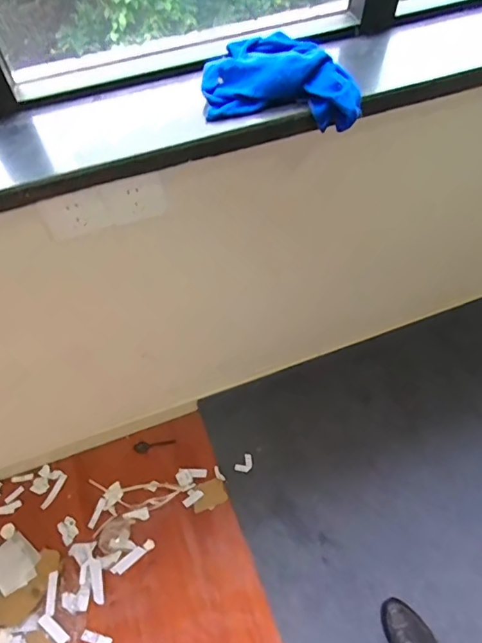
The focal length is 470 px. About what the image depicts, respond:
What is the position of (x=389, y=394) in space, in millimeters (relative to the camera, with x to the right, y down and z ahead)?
(463, 227, 1451)

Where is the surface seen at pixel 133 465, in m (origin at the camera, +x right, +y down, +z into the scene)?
(-0.308, 0.415, 1.341)

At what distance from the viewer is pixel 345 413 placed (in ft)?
4.631

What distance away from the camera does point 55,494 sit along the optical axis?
4.296 ft

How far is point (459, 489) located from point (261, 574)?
1.994 ft

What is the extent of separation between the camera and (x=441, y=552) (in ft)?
4.054

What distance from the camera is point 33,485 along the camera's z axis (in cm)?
132.5

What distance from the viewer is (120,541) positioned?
1.249 metres

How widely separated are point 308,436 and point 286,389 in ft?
0.495

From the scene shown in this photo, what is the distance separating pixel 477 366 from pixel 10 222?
4.531ft

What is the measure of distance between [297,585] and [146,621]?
0.387 m

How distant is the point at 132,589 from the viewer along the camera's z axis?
3.937ft

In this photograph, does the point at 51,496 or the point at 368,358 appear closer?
the point at 51,496

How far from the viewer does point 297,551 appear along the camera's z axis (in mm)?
1234

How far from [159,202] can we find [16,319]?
676mm

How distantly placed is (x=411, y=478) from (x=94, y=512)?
0.903 meters

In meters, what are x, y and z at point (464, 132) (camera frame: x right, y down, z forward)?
(0.529, -0.446, 1.102)

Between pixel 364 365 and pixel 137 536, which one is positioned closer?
pixel 137 536

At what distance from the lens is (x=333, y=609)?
1.168 m

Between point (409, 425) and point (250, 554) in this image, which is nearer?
point (250, 554)

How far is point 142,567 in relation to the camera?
122.7cm
